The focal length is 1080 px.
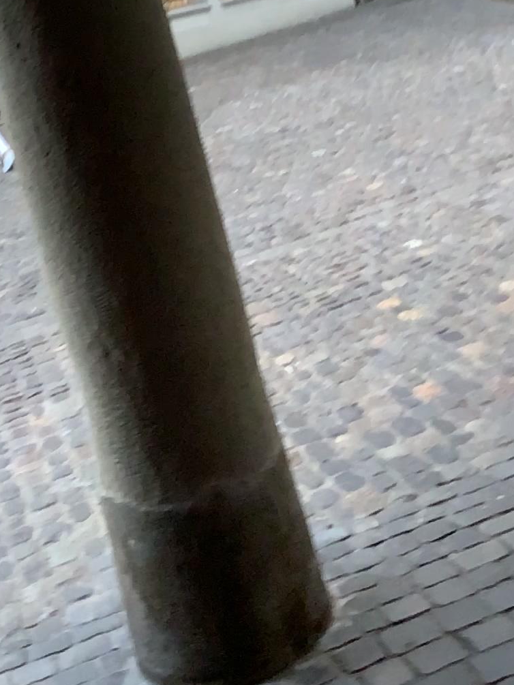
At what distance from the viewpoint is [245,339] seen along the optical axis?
2221 mm

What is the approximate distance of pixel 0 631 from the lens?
2779 millimetres

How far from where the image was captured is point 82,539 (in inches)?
125

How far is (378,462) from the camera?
3.11 meters

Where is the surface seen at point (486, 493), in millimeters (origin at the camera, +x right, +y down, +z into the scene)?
(583, 382, 2799)

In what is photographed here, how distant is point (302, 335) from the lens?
4.30m

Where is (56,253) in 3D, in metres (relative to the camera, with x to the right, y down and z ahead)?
(-0.39, -0.17, 2.11)

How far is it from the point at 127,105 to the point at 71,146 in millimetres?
131

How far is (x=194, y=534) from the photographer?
7.33ft

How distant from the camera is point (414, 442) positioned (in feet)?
10.4

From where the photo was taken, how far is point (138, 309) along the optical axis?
209cm

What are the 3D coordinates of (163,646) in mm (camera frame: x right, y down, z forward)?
(-196, 638, 2344)

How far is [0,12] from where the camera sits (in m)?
1.93
